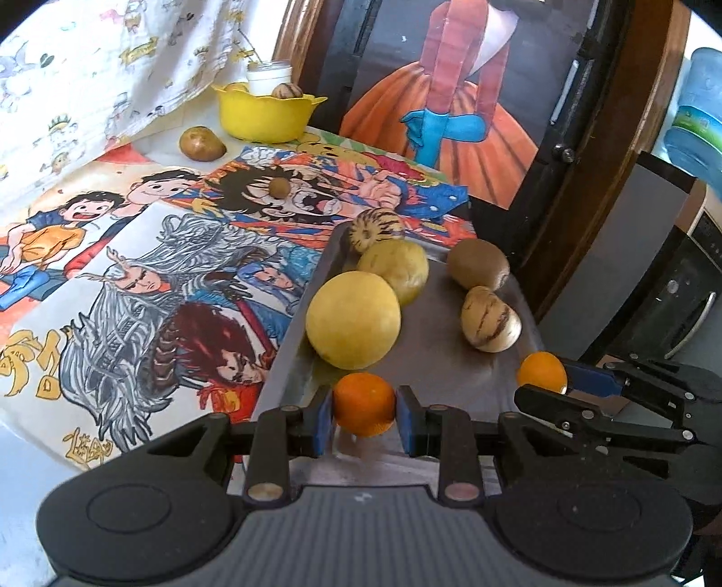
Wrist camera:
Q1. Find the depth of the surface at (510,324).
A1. Estimated at 23.2 cm.

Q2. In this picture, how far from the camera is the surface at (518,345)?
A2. I'd estimate 27.3 cm.

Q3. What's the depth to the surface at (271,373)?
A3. Close to 17.5 cm.

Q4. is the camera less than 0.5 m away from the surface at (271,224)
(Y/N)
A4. Y

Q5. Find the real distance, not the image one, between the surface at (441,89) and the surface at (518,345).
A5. About 83.2 cm.

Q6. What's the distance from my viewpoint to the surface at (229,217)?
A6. Looks like 30.2 cm.

